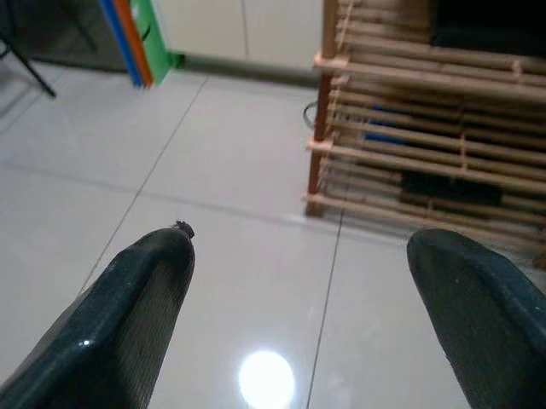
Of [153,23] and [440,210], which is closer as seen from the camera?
[440,210]

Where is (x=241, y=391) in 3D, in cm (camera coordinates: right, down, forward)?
(-6.9, 38.5, 71.3)

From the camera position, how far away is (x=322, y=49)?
563 millimetres

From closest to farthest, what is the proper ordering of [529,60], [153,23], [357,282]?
1. [529,60]
2. [357,282]
3. [153,23]

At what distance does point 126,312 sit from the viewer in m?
0.061

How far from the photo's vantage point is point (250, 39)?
1.121 meters

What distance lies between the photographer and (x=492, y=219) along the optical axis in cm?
86.7

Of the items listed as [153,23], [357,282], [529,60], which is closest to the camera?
[529,60]

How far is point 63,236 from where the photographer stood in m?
0.916

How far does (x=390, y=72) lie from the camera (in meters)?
0.558

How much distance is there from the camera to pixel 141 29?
3.669 ft

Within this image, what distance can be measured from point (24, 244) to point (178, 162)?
45.6cm

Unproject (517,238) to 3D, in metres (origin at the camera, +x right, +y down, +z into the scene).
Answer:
(0.603, 0.084, 0.862)

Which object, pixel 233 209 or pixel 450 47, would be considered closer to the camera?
pixel 450 47

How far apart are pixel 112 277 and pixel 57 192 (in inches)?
44.01

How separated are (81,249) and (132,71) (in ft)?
2.212

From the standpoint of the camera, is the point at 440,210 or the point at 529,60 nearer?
the point at 529,60

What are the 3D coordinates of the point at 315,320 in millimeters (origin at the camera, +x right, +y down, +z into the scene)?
(89, 261, 777)

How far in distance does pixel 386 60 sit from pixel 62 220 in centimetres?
89.7

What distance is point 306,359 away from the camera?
73.7 centimetres

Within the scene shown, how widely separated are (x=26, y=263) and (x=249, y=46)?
2.965ft

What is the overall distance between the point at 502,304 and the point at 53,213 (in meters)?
1.114

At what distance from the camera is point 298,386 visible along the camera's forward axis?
0.711 meters
